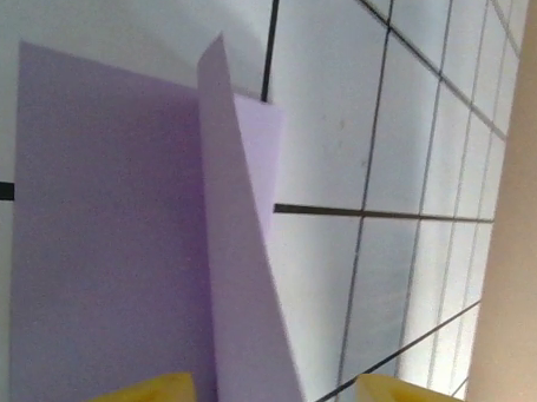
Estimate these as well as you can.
Relative move from jaws to the paper at <115, 281> (cm)? Answer: To touch the paper at <115, 281>, the robot must shift its gripper 4.3 cm left, 0.2 cm up and 3.8 cm forward.
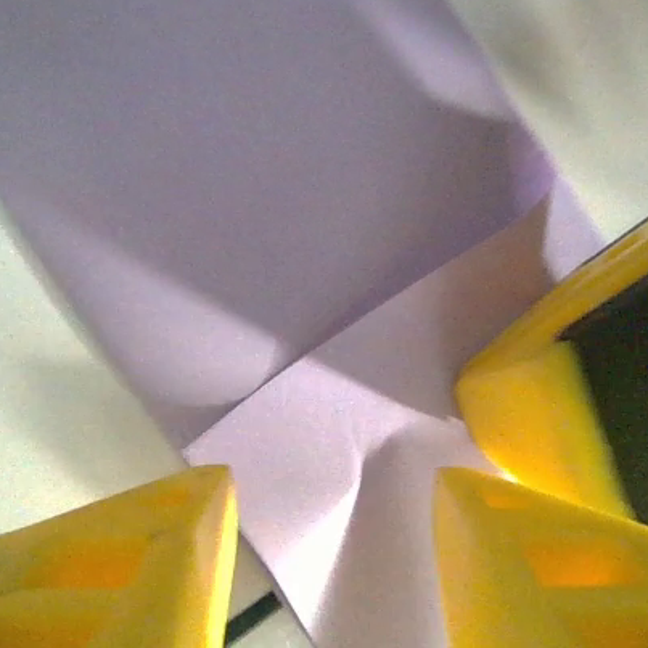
Relative move from jaws to the paper at <213, 84> (cm)? Answer: To touch the paper at <213, 84>, the robot must shift its gripper 2.3 cm left, 4.9 cm up and 5.8 cm forward.
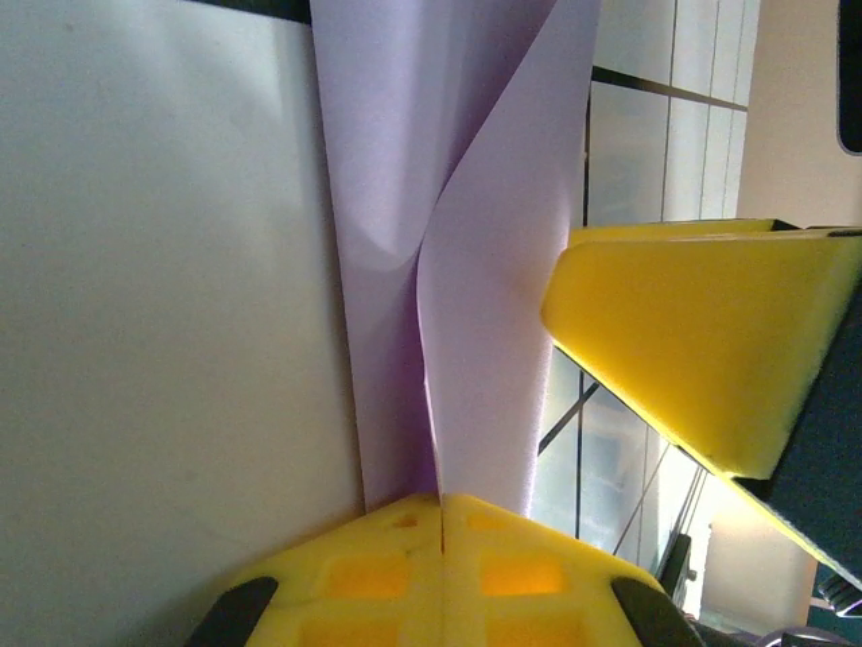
Relative move from jaws to the lavender paper sheet at <453, 100> (cm)? Answer: To touch the lavender paper sheet at <453, 100>, the robot must shift its gripper 0.3 cm right, 6.7 cm up and 2.8 cm forward.
